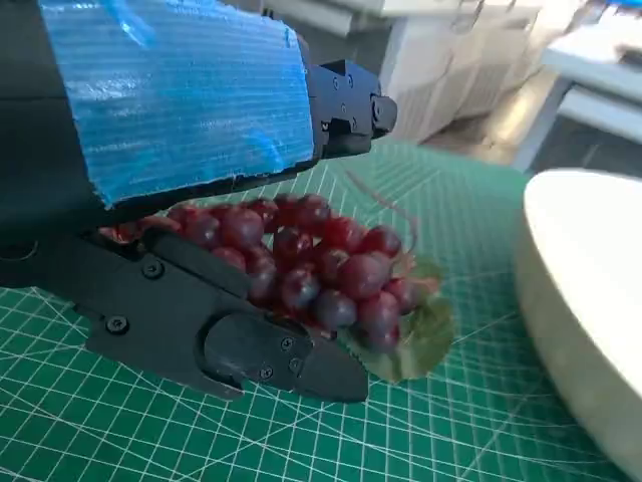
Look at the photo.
The depth of the leaf at column 416, row 342 is 19 centimeters.
The depth of the surface at column 413, row 63 minus the depth of the surface at column 407, row 346 comes out to 126 centimeters.
Between the surface at column 413, row 63 and the leaf at column 416, row 342, the distance is 148 centimeters.
The distance between the lens and the surface at column 135, row 380 is 15 centimeters.
Comparing the surface at column 293, row 192 with the surface at column 89, row 366, the nearer to the camera is the surface at column 89, row 366.
In camera coordinates, the surface at column 637, row 188 has a depth of 27 centimeters.
